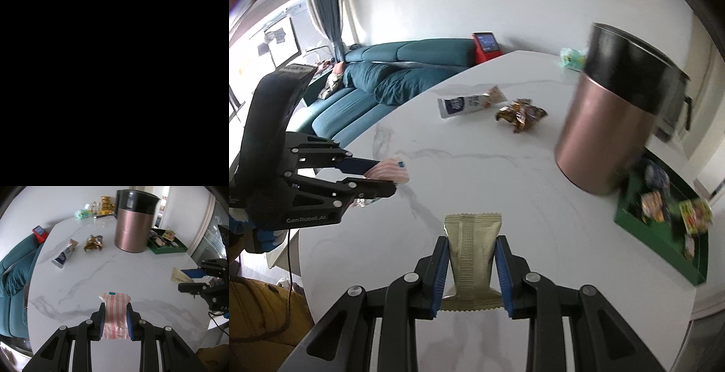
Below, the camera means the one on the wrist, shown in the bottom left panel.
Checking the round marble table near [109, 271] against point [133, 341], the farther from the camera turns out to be the round marble table near [109, 271].
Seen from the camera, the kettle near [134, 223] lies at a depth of 0.229 m.
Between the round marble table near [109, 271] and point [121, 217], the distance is 0.192 m.
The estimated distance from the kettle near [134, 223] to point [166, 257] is 0.215 m.
